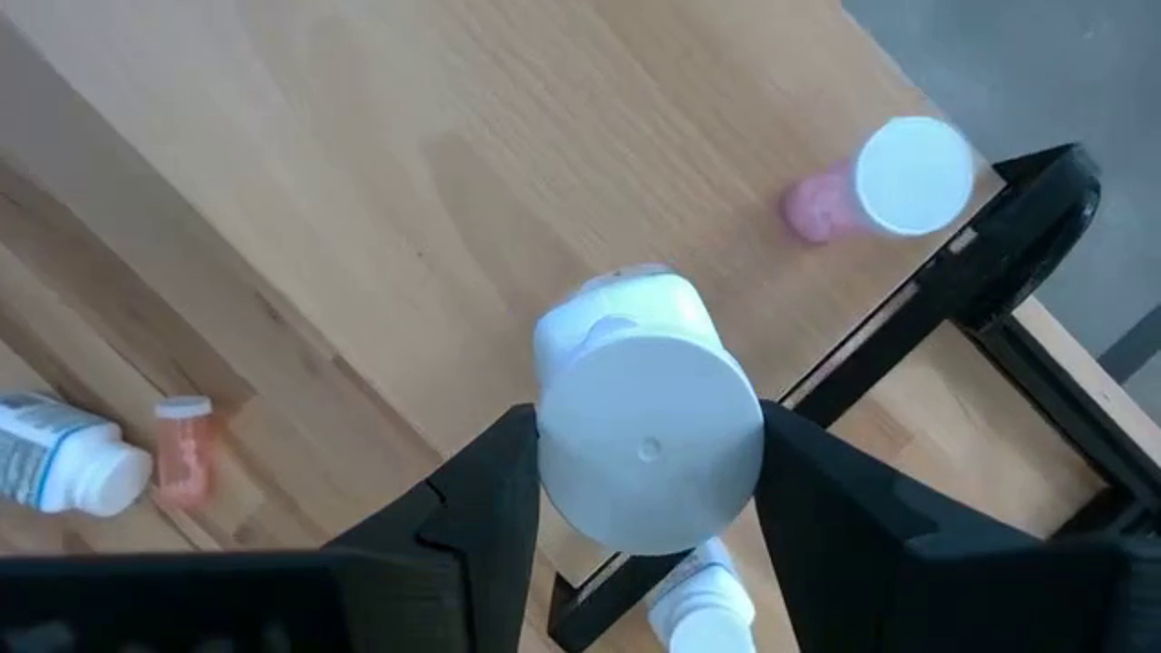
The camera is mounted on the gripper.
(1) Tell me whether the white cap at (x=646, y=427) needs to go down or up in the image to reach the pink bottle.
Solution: Up.
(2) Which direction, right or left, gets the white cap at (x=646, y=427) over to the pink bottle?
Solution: Right.
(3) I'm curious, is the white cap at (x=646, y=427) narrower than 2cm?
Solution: No.
